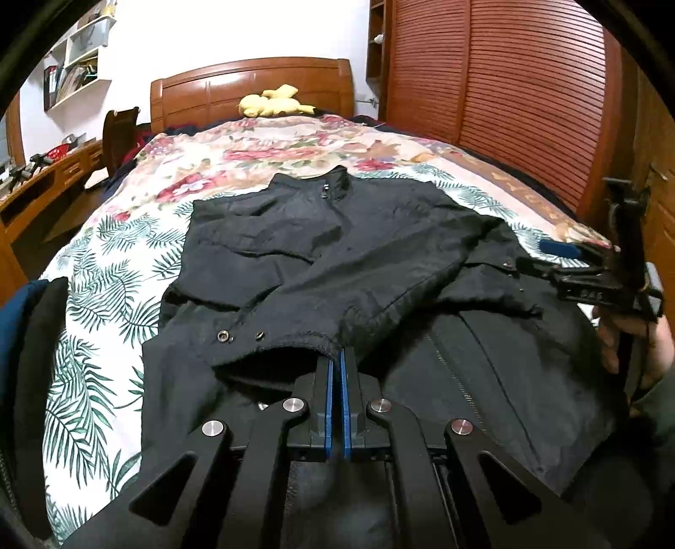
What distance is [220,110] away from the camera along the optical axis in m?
1.226

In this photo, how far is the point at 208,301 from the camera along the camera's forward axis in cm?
22.4

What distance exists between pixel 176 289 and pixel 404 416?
253 millimetres

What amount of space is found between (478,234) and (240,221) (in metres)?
0.306

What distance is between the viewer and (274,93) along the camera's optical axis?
1228mm

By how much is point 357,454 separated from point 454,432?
0.028 meters

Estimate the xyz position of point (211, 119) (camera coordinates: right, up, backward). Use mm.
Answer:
(-764, 974, -1233)

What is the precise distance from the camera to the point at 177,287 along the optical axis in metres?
0.237

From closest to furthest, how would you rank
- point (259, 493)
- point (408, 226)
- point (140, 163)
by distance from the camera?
point (259, 493) → point (408, 226) → point (140, 163)

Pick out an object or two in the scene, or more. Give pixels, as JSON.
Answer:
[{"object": "sleeve cuff", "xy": [295, 342]}, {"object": "flowered bedspread", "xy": [106, 296]}]

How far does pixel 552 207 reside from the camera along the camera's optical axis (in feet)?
1.521

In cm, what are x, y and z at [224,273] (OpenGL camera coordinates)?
(-11.8, 0.9, -25.7)

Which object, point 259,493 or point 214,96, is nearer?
point 259,493

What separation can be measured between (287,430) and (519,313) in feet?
0.771

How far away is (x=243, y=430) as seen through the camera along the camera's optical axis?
0.212 ft

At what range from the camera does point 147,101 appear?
1059 mm

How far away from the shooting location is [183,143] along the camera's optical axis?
98.9cm

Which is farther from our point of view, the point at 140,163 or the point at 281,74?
the point at 281,74
